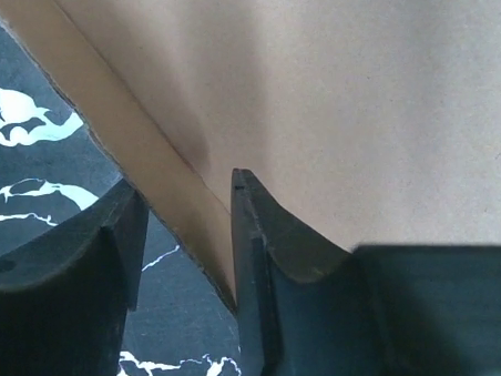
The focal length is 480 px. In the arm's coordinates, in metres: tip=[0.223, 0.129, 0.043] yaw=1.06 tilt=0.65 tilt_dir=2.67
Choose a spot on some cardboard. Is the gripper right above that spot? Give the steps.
Cardboard: pixel (372, 26)
Spot straight below the gripper: (192, 153)
Error right in the image ≈ 0.062 m
Error up in the image ≈ 0.046 m
Image right, in the arm's axes = (cos(yaw), sin(yaw)) = (cos(1.06), sin(1.06)) = (0.489, 0.872)
Image up, in the arm's axes = (-sin(yaw), cos(yaw)) = (-0.872, 0.489)
Move = error right × image right + error up × image up = 0.062 × (0.489, 0.872) + 0.046 × (-0.872, 0.489) = (-0.010, 0.077) m
New position = tip + move = (0.223, 0.129) + (-0.010, 0.077) = (0.213, 0.206) m
Length of the move = √((-0.010)² + 0.077²) = 0.078 m
Lined up (within 0.02 m)? 0.078 ≥ 0.02, so no
